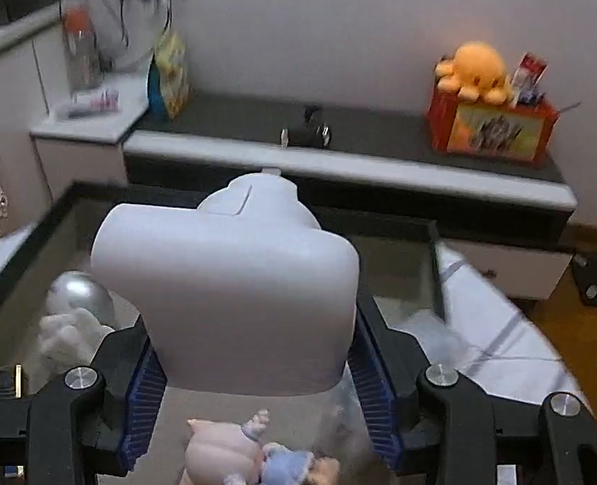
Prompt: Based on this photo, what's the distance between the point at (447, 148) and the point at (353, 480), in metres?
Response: 0.993 m

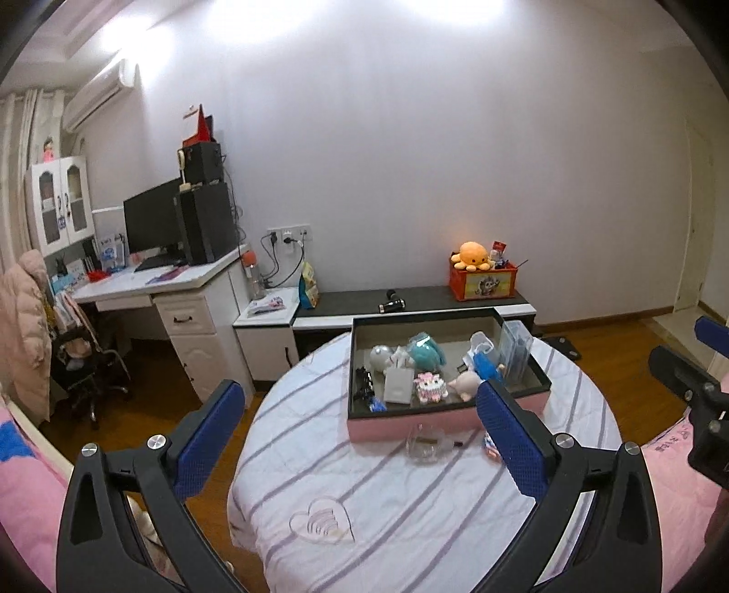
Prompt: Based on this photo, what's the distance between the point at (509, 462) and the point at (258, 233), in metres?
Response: 1.543 m

